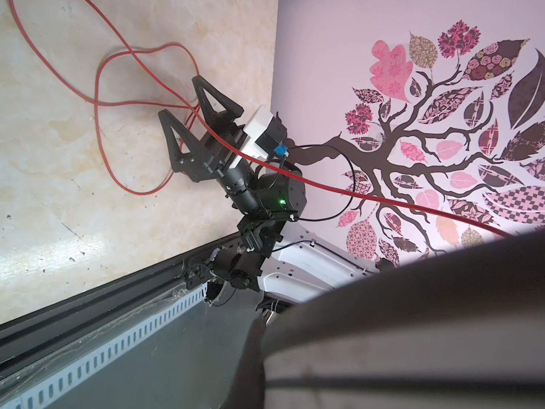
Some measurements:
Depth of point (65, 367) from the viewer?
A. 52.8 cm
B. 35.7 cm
B.
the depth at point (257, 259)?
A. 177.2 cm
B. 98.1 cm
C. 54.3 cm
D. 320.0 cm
C.
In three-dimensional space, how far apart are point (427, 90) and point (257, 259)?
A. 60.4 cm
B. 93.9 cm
A.
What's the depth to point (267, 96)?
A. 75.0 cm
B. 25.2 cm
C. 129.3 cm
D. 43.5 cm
A.
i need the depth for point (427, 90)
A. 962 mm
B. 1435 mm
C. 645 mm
C.
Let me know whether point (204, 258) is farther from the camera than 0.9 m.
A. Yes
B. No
B.
